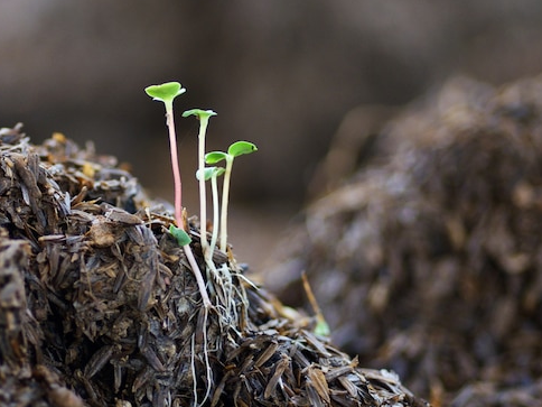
Measure longest side of the seedling sprout at (179, 230).
Answer: Roughly 63 millimeters.
